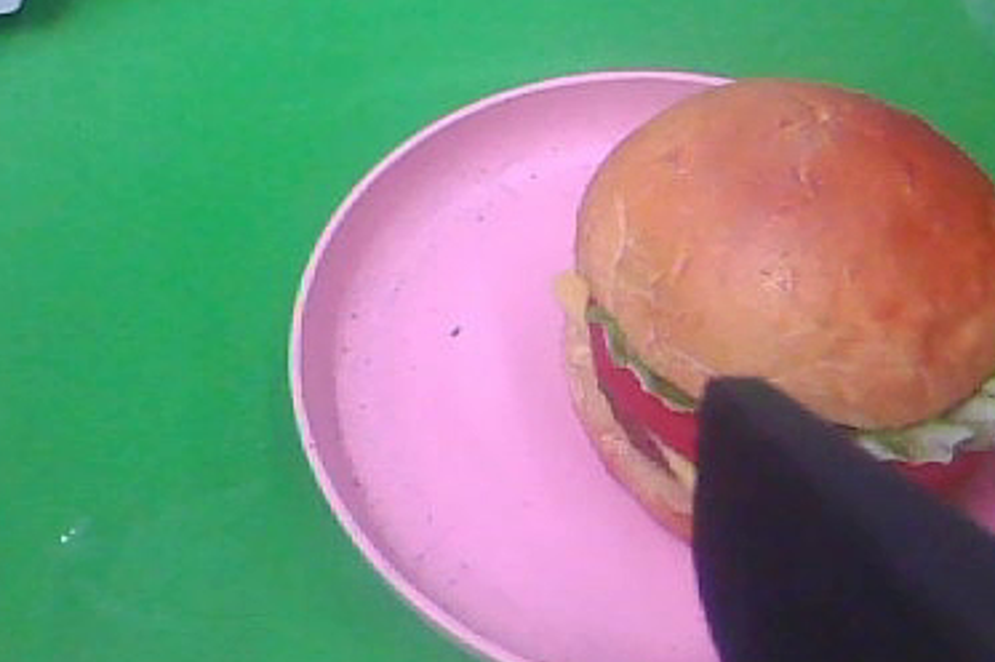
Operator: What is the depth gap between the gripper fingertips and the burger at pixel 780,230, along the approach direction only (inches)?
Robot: 6.9 in in the pointing direction.
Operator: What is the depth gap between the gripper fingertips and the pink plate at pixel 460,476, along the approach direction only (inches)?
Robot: 8.8 in in the pointing direction.
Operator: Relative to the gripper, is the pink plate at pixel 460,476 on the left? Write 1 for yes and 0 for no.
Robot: 0
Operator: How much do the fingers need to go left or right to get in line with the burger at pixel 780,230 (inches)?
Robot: From here, 4.4 in right.
